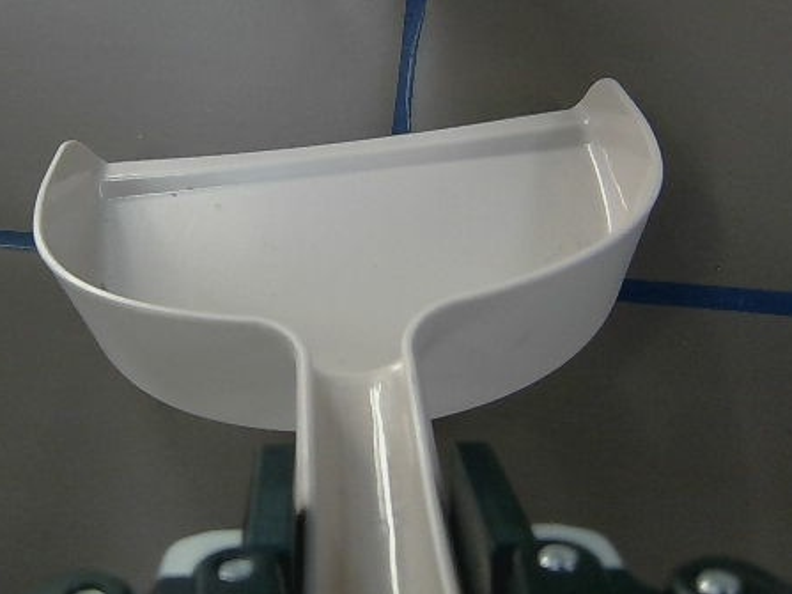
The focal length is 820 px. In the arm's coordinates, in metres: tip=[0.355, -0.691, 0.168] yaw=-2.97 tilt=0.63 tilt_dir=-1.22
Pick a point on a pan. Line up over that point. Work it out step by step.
Pan: pixel (362, 268)
Going straight down, the gripper lands at: (370, 493)
Error right in the image ≈ -0.004 m
Error up in the image ≈ 0.082 m
Image right, in the arm's axes = (cos(yaw), sin(yaw)) = (cos(-2.97), sin(-2.97)) = (-0.985, -0.171)
Image up, in the arm's axes = (-sin(yaw), cos(yaw)) = (0.171, -0.985)
Move = error right × image right + error up × image up = -0.004 × (-0.985, -0.171) + 0.082 × (0.171, -0.985) = (0.018, -0.080) m
Goal = tip + move = (0.355, -0.691) + (0.018, -0.080) = (0.373, -0.771) m
Length of the move = √(0.018² + (-0.080)²) = 0.082 m
Lined up to begin with (within 0.02 m)? 0.082 ≥ 0.02, so no
